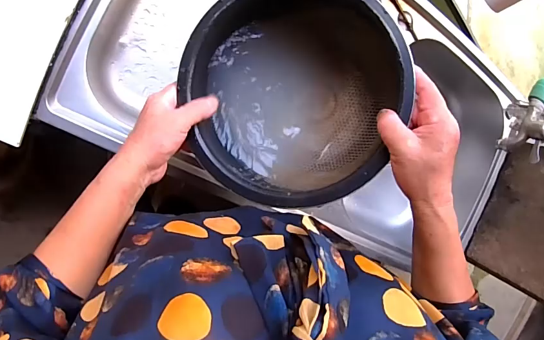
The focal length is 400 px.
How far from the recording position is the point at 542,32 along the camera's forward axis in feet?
6.853

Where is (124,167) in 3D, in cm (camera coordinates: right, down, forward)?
(-13.2, -0.3, 34.2)

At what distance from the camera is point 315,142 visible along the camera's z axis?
19.69 inches

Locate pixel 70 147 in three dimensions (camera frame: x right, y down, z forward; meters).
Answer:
(-0.523, -0.061, 0.942)

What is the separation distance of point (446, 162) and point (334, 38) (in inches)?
9.39

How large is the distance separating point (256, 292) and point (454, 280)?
0.204 m

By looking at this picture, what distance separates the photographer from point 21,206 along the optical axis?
3.112 feet

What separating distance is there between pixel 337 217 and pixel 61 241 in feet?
1.412

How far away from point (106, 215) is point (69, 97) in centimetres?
21.1

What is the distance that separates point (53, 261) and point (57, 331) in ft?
0.212

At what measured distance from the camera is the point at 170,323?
0.637 ft

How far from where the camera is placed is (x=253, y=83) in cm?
47.1

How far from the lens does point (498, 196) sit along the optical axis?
69.1 centimetres

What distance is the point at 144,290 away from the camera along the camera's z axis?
21.9cm

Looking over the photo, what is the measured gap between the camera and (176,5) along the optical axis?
0.640 m

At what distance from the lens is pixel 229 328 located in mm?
203

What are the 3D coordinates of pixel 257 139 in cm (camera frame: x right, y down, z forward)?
(-1.7, -3.6, 47.9)
